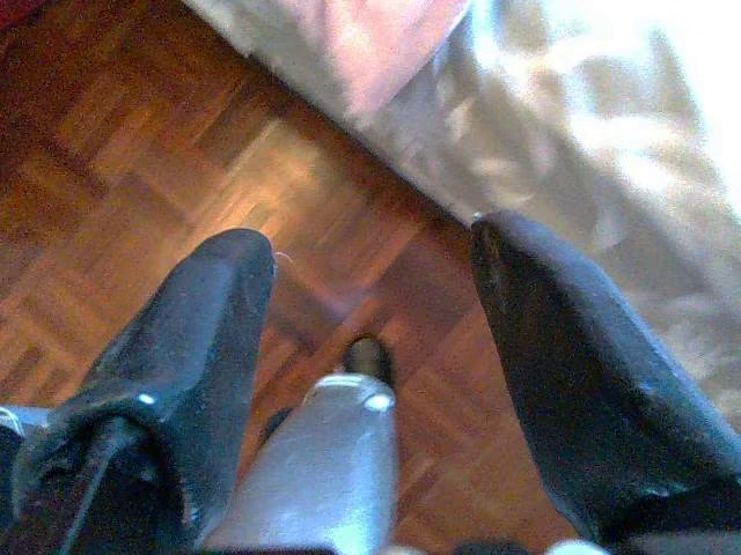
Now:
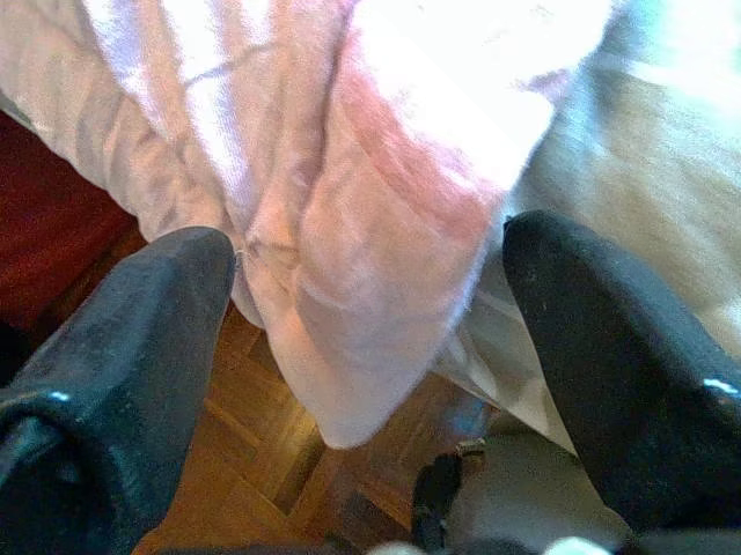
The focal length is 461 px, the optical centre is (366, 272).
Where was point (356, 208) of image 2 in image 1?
out of view
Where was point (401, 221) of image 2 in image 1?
out of view
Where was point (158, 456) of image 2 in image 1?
on the gripper
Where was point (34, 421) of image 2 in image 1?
on the gripper
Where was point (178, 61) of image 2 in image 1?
out of view
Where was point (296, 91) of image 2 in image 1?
out of view
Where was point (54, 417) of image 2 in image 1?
on the gripper
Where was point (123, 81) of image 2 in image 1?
out of view
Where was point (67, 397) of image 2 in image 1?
on the gripper
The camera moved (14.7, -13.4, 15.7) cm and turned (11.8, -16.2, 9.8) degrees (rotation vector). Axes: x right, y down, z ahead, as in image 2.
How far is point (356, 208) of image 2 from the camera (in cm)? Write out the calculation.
In image 1: out of view, so can't triangulate
Estimated depth ≈ 8.8 cm
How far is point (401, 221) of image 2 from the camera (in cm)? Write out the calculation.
In image 1: out of view, so can't triangulate
Estimated depth ≈ 8.2 cm
